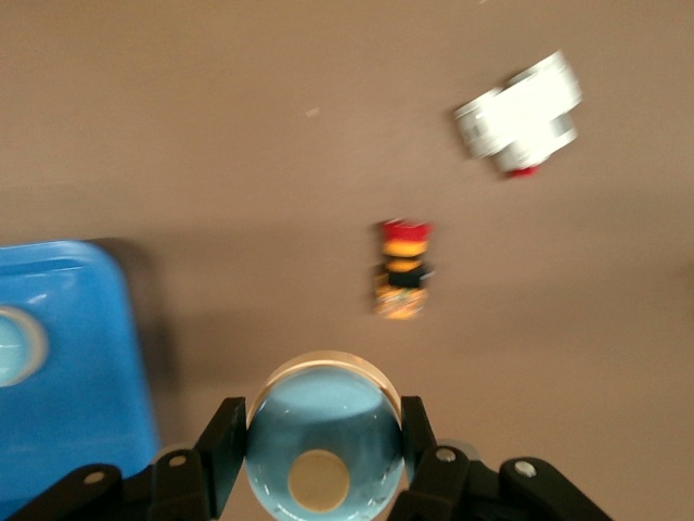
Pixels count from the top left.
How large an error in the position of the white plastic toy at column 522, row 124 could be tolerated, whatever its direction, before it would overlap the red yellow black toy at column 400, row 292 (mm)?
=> 72 mm
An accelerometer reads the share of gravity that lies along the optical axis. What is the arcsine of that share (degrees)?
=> 80°
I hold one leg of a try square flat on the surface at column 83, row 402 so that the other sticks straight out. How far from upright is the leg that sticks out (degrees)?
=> 1°
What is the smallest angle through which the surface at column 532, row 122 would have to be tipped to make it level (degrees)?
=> 1°
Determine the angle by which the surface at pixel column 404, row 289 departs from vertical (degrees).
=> 89°
